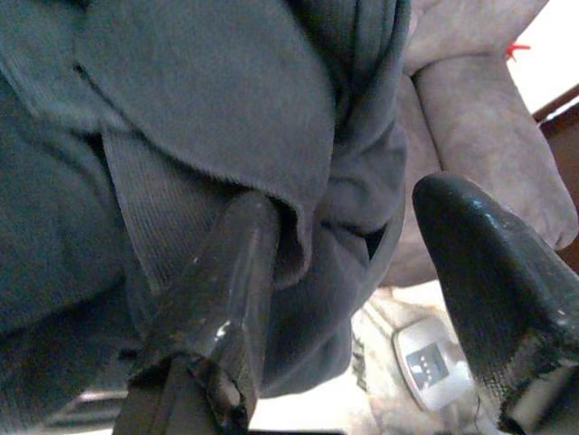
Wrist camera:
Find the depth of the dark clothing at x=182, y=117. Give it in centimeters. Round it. 10 cm.
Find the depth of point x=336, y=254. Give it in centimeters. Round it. 12 cm.
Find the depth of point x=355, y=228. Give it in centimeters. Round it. 13 cm.
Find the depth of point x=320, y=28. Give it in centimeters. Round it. 11 cm.
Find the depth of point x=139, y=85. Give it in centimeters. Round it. 9 cm.
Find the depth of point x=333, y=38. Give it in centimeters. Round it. 11 cm.
